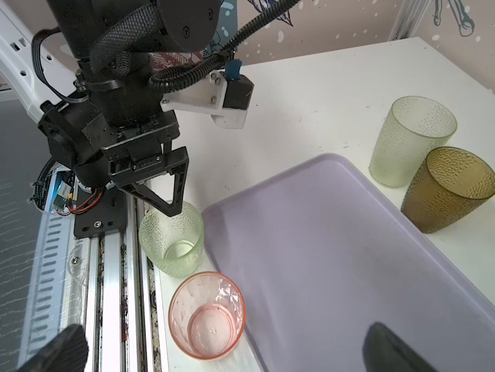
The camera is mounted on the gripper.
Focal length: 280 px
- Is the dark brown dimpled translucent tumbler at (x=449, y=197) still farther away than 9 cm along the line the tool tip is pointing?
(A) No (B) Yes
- B
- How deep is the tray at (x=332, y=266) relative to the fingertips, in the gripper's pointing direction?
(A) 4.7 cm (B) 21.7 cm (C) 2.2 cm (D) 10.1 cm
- B
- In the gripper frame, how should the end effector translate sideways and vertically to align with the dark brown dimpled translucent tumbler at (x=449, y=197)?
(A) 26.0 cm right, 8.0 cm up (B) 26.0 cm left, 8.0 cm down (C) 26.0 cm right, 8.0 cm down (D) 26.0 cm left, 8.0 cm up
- C
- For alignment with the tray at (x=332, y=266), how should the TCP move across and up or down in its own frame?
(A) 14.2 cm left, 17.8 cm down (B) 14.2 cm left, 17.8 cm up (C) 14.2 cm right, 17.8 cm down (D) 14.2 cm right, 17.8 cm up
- C
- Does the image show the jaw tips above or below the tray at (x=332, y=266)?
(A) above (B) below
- B
